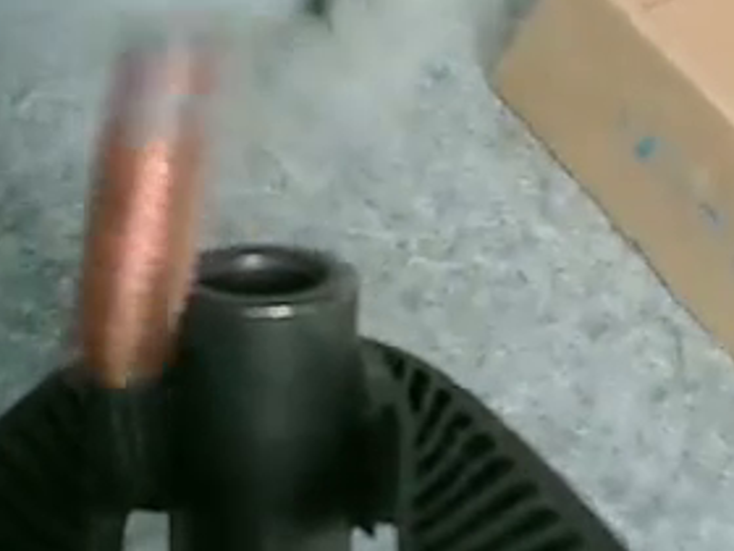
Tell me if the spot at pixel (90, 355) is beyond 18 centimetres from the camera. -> nope
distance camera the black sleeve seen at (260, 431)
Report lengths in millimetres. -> 112 millimetres
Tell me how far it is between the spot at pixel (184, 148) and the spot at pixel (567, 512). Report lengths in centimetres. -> 4.6 centimetres
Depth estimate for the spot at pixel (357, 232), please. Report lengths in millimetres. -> 278 millimetres
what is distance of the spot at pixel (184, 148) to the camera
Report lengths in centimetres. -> 10.8 centimetres
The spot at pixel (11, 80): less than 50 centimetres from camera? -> yep
